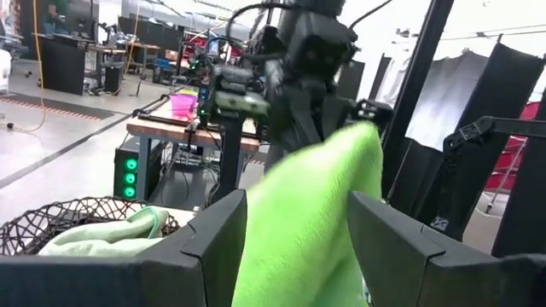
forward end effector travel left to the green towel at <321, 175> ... 5.8 centimetres
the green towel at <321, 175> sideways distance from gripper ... Right by 1.8 centimetres
